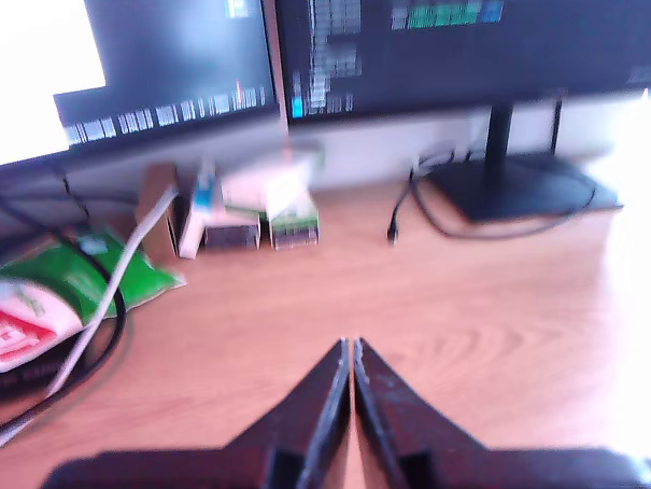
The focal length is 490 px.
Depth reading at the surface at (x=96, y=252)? about 454 millimeters
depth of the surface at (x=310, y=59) about 450 millimeters
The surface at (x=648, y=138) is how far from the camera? about 711 millimeters
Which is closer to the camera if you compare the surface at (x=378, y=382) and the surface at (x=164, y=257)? the surface at (x=378, y=382)
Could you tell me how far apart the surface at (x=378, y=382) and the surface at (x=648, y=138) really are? about 786 millimeters
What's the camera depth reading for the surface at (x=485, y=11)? about 458 millimeters
